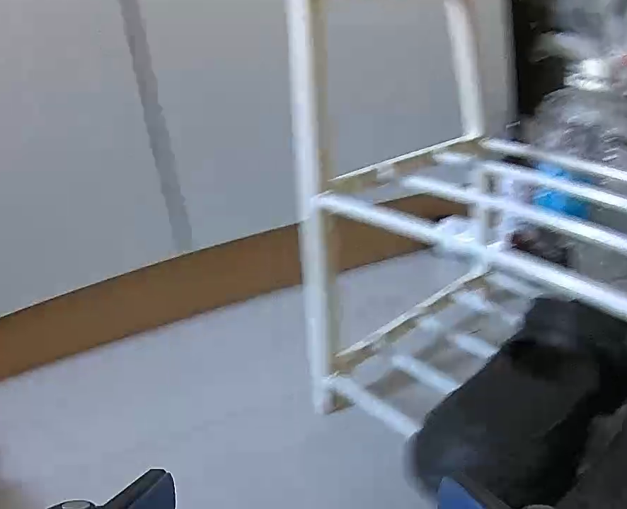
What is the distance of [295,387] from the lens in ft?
1.653

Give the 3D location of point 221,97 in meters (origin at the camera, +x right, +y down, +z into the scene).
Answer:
(-0.099, -0.175, 0.554)

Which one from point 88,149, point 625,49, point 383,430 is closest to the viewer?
point 383,430

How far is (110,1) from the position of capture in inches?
18.65

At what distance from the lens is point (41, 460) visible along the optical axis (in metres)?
0.449

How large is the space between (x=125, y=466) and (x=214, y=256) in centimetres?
27.8

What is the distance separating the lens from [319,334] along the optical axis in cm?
43.2

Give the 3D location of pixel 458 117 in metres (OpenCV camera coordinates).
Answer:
(0.185, -0.184, 0.654)

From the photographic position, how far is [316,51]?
1.156ft

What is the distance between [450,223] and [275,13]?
13.96 inches

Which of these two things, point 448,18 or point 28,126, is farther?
point 448,18

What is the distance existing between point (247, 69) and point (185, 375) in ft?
1.119

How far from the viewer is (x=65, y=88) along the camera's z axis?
19.39 inches

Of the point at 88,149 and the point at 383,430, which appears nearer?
the point at 383,430

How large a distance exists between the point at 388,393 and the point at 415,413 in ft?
0.119

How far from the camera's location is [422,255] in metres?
0.717

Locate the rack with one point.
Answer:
(465, 245)

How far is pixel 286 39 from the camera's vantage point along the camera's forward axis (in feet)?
1.810
